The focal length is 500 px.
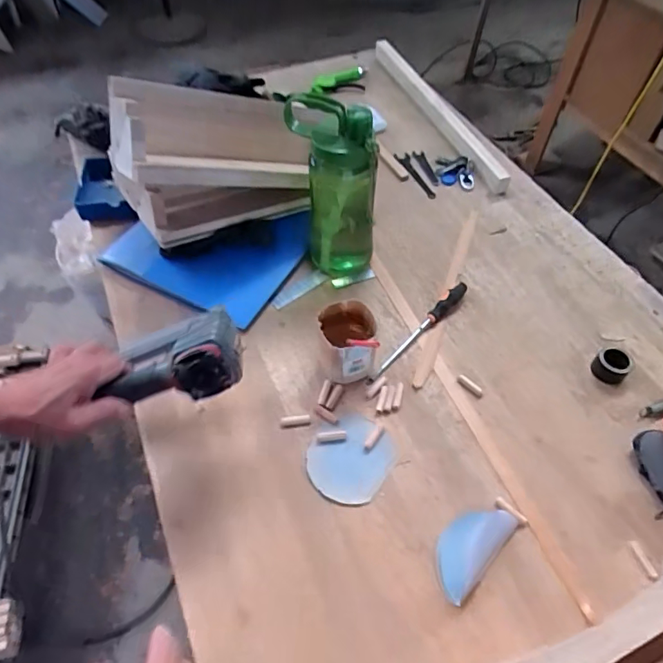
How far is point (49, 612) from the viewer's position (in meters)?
1.207

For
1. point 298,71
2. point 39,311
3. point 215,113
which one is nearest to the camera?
point 215,113

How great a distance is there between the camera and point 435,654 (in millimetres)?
511

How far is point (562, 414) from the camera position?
0.684 meters

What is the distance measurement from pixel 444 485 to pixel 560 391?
0.229m

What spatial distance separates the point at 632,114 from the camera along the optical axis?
1702mm

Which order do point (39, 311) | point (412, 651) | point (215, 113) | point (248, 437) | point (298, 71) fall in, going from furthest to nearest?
point (39, 311), point (298, 71), point (215, 113), point (248, 437), point (412, 651)

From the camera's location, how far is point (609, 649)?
19.10 inches

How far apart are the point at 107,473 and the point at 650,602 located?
4.231 ft

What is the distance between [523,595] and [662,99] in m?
1.785

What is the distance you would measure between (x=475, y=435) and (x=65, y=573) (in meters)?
1.140

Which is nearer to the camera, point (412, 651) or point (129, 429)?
point (412, 651)

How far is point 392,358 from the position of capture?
0.735 meters

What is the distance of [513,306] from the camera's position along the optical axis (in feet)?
2.610

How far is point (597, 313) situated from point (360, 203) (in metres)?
0.418

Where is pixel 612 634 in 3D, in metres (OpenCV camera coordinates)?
(0.281, 0.303, 0.497)

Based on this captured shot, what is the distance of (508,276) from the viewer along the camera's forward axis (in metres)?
0.835

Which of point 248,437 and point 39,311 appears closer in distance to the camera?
point 248,437

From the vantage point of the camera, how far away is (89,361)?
20.59 inches

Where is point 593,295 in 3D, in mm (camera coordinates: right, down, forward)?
(432, -59, 820)

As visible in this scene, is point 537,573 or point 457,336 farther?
point 457,336

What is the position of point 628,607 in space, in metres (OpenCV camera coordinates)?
(0.312, 0.290, 0.523)

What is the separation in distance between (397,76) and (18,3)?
78.82 inches
